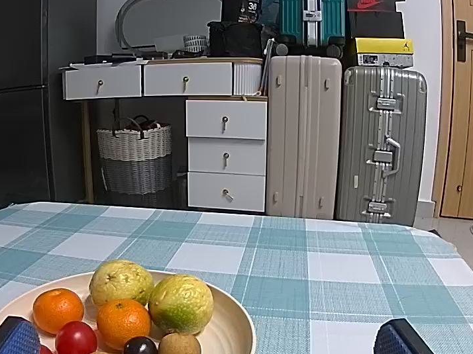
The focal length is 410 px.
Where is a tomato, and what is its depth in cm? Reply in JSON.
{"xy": [75, 339], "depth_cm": 25.6}
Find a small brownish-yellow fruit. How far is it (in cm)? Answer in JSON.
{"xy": [179, 349], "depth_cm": 25.6}
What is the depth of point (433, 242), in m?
0.486
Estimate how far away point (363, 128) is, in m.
1.500
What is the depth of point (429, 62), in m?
1.768
